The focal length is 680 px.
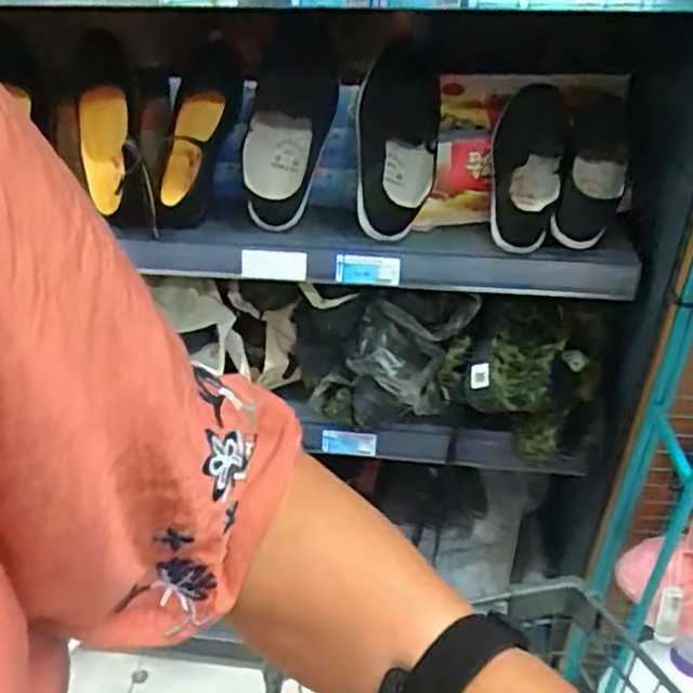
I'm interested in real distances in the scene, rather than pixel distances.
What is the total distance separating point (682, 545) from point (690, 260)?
14.11 inches

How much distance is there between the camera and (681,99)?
2.691 ft

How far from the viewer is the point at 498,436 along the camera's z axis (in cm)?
100.7

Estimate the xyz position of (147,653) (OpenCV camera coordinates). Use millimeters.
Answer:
(-413, 637, 1421)

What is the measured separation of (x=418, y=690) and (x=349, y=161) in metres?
0.842

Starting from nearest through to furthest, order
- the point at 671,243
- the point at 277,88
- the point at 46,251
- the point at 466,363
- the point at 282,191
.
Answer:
1. the point at 46,251
2. the point at 671,243
3. the point at 282,191
4. the point at 466,363
5. the point at 277,88

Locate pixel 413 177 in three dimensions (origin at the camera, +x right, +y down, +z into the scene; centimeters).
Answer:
(8.9, -22.6, 91.4)

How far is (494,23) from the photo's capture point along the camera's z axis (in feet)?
2.515

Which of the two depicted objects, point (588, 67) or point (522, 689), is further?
point (588, 67)

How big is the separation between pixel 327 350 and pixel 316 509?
78.5 centimetres

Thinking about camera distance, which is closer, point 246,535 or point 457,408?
point 246,535

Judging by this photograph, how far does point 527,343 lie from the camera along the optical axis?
0.913 meters

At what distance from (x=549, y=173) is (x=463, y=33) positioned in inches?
8.00

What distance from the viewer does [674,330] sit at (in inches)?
30.99

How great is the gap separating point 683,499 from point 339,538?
1.864ft

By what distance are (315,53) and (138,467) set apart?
0.926 m

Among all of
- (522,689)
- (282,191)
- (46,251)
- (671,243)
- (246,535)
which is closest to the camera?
(46,251)

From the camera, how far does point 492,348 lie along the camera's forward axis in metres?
0.926

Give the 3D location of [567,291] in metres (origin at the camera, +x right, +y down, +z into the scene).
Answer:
(0.275, -0.068, 0.850)

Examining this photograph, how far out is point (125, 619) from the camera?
306 mm

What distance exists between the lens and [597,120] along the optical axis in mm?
1005

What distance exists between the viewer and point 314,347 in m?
1.114

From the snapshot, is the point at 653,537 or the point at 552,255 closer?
the point at 552,255
